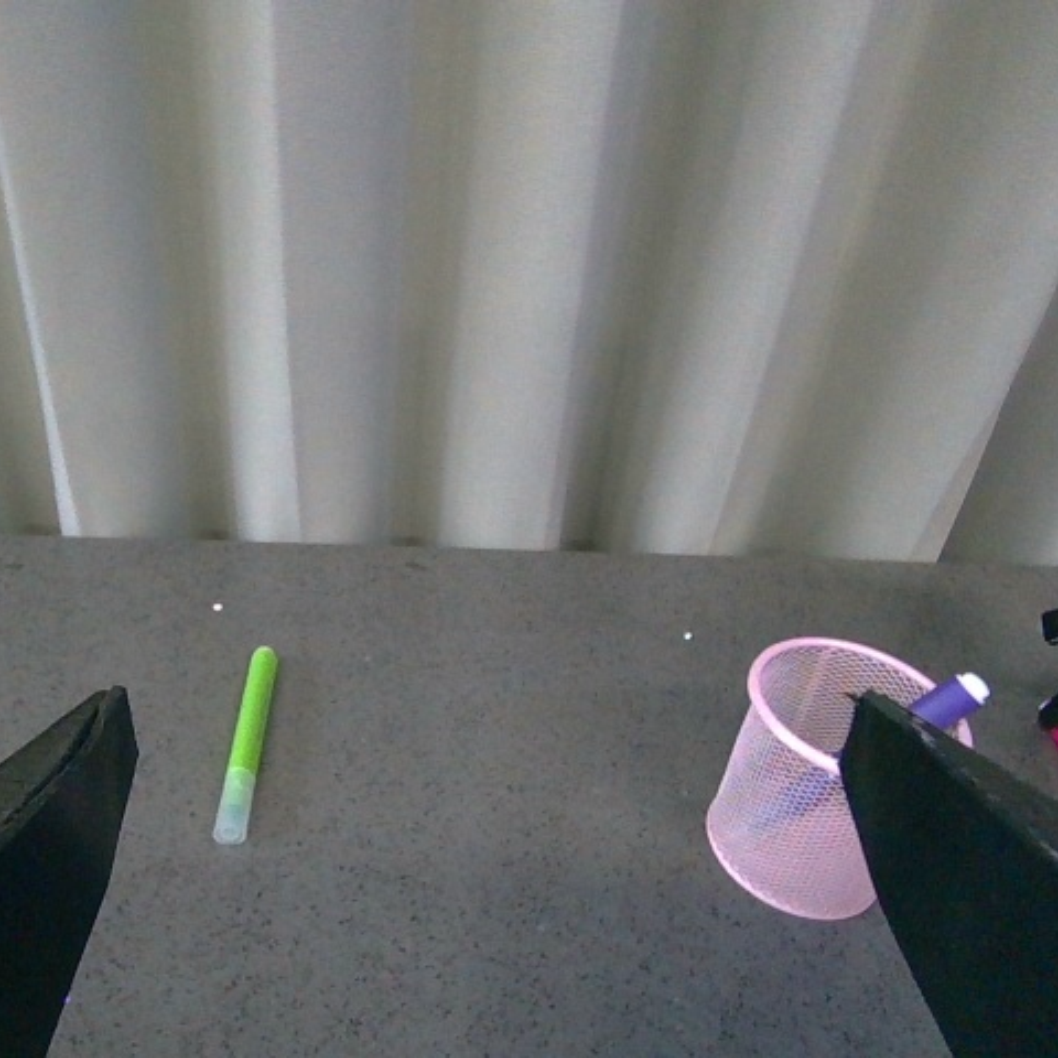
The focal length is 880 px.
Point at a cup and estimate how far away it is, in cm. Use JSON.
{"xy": [818, 776], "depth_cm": 35.6}
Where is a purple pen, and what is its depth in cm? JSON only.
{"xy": [951, 702], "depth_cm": 36.4}
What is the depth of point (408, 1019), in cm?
35.0
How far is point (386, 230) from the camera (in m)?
0.54
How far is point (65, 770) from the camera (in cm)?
8.2
